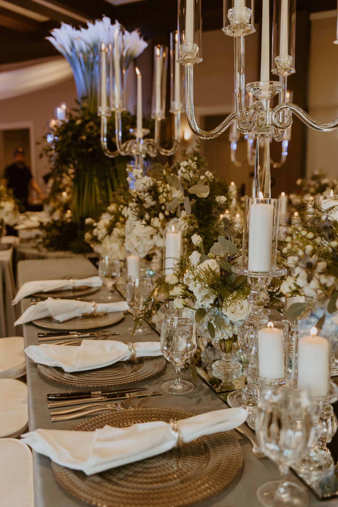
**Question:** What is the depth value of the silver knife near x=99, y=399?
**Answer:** 159.2cm.

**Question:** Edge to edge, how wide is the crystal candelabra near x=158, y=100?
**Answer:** 38.2cm.

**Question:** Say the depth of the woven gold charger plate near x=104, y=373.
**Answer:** 172.9cm.

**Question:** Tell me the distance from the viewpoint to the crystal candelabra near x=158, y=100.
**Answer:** 320.2cm.

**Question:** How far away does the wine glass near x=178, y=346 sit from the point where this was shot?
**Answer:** 159.2cm.

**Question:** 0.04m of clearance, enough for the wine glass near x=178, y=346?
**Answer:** No.

